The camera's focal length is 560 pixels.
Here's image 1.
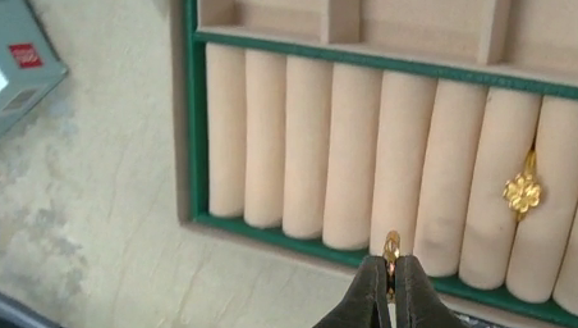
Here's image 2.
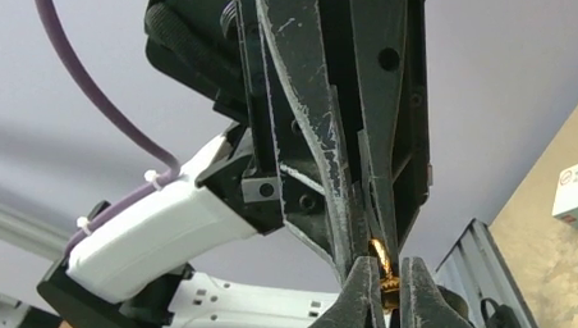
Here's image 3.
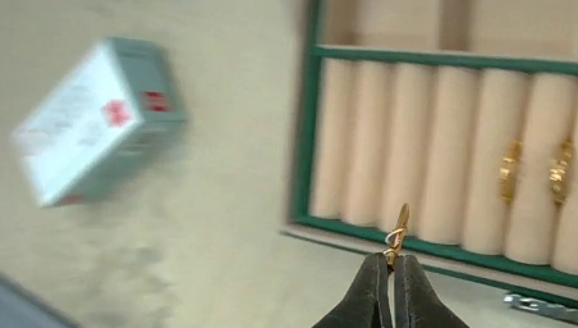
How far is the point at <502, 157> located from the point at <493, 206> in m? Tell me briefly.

It comes to 0.017m.

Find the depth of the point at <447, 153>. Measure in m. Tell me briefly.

Maybe 0.190m.

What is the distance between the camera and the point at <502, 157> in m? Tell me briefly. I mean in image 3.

The camera is 0.177m from the point at <502, 157>.

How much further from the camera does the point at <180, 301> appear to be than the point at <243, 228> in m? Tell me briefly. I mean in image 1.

About 0.117m further away.

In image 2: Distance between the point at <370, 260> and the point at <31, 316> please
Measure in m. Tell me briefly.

Approximately 1.163m.

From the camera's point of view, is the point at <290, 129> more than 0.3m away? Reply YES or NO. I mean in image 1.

NO

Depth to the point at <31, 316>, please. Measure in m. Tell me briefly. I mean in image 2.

About 1.147m from the camera.

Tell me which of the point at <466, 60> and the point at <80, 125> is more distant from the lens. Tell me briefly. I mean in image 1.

Farther: the point at <80, 125>

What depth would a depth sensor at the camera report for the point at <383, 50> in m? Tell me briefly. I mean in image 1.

Maybe 0.165m.

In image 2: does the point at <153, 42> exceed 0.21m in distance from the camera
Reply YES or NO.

YES

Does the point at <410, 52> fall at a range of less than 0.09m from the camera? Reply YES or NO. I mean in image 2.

NO

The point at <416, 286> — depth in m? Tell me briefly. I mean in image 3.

Approximately 0.113m.

